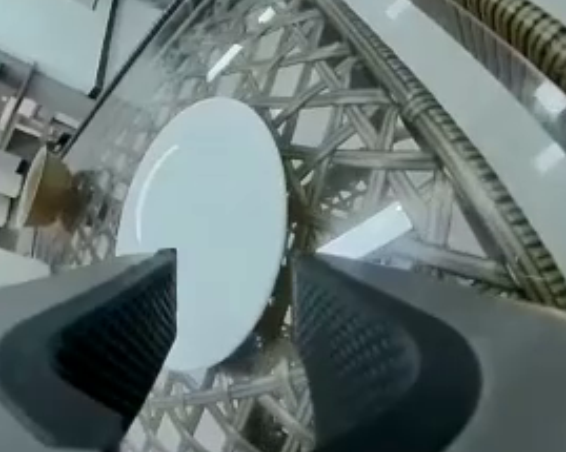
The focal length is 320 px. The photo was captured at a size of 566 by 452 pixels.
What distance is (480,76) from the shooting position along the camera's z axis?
104 millimetres

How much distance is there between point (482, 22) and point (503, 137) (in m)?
0.045

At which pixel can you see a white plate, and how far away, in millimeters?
(209,217), 182 millimeters

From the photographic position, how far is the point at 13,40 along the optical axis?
6.250 feet

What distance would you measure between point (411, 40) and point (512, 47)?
4.4 centimetres

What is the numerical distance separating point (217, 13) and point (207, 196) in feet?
0.565

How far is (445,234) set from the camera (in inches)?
4.41

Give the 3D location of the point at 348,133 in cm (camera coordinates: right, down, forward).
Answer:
(3.0, -4.0, 14.1)

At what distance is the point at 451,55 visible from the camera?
110 mm

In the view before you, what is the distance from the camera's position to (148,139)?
27.1 centimetres

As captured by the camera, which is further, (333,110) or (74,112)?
(74,112)

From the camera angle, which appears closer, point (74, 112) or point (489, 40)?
point (489, 40)

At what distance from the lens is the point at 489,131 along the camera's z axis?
104 mm

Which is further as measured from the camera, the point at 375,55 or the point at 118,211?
the point at 118,211

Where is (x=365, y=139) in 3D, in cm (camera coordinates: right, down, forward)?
(3.6, -3.6, 13.5)

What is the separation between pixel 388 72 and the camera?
0.128 metres

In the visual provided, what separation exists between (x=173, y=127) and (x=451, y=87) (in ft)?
0.566

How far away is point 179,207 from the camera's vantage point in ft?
0.655
